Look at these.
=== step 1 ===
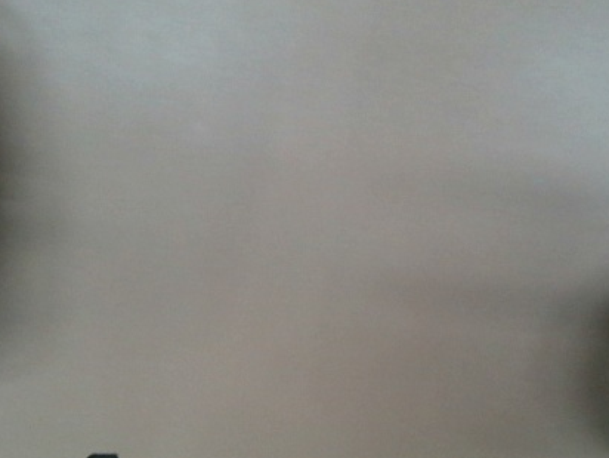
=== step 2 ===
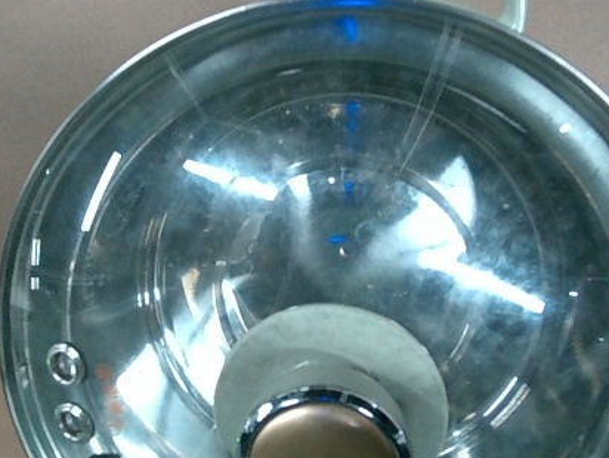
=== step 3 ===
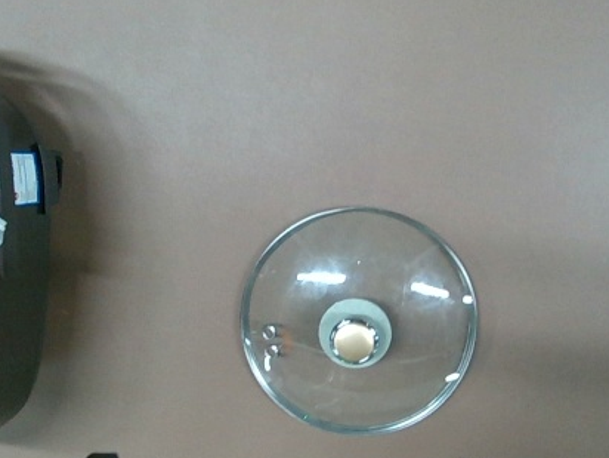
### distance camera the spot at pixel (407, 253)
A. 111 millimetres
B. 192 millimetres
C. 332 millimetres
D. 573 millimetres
D

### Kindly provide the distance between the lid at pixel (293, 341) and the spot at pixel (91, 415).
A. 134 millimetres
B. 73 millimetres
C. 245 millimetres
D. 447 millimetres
C

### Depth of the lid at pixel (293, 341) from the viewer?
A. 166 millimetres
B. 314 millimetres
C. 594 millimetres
C

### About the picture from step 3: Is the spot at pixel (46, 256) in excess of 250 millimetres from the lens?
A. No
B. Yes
B

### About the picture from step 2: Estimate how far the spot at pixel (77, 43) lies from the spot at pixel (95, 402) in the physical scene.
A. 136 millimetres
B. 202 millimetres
B

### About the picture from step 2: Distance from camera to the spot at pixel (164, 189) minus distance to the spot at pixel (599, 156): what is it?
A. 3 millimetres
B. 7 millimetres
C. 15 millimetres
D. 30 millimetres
D

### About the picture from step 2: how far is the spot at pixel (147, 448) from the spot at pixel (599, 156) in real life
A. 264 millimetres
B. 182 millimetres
B

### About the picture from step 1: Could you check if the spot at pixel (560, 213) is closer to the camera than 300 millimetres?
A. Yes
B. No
B

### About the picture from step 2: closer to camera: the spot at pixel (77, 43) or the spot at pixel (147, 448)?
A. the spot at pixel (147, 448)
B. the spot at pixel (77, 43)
A

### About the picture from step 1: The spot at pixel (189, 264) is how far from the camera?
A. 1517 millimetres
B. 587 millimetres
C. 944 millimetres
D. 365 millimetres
B

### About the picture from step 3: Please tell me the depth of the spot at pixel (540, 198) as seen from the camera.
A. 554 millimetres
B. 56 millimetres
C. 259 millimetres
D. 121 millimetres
A

